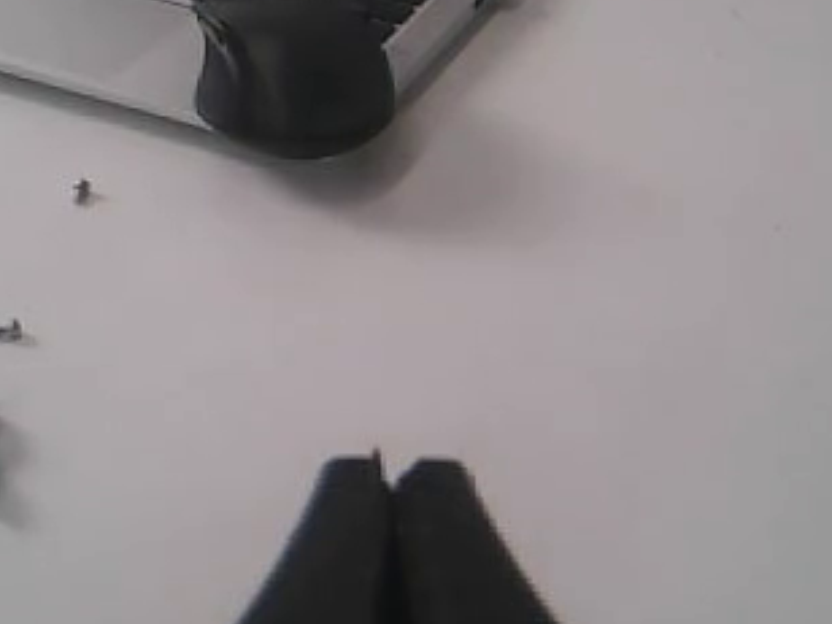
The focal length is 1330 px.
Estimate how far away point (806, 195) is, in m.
0.465
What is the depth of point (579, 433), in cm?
36.2
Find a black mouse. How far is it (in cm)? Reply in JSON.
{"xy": [293, 85], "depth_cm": 44.0}
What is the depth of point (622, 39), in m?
0.561
